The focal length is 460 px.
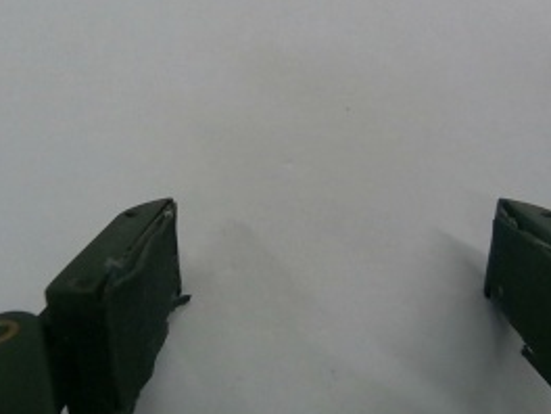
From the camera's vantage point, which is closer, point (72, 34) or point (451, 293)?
point (451, 293)

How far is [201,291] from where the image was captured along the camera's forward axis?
0.107 metres

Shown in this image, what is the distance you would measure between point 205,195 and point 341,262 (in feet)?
0.128

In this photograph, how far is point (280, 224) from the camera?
0.114 m

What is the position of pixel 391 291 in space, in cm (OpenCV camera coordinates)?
(2.7, 2.0, 10.5)

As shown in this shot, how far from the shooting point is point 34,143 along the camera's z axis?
0.425 ft

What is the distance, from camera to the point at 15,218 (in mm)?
118

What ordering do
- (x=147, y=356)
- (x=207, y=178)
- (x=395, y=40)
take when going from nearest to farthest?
(x=147, y=356) → (x=207, y=178) → (x=395, y=40)

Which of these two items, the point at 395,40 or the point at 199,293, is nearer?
the point at 199,293

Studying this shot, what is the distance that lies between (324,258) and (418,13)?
0.314ft

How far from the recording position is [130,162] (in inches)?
4.93

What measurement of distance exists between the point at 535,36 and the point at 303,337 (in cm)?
12.4

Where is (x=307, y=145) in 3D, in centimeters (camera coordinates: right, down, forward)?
(0.9, -1.7, 12.6)

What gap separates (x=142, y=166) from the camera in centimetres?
12.4

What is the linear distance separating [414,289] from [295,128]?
55mm

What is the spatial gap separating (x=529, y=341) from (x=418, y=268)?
0.110 ft

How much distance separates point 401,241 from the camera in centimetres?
11.1

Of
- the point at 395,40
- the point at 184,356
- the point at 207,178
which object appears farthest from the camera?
the point at 395,40

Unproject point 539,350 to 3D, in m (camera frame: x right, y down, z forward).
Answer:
(0.044, 0.024, 0.073)

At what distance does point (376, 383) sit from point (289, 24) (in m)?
0.114

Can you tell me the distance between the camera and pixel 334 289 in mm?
106

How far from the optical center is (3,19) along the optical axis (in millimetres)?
156

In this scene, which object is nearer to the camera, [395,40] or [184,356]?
[184,356]
